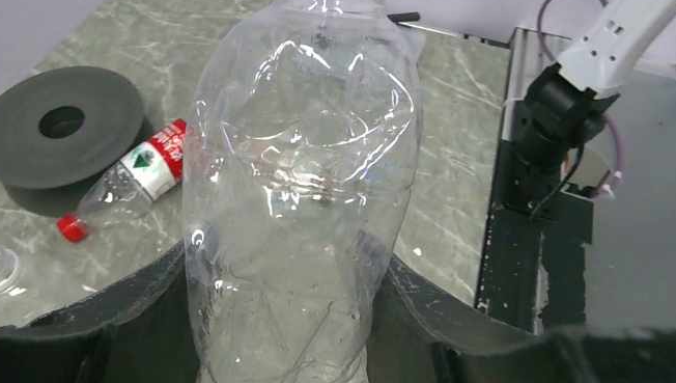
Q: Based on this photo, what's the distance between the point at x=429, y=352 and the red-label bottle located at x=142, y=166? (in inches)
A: 20.0
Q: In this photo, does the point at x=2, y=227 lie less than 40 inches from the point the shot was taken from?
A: yes
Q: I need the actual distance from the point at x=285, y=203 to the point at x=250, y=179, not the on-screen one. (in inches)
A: 0.4
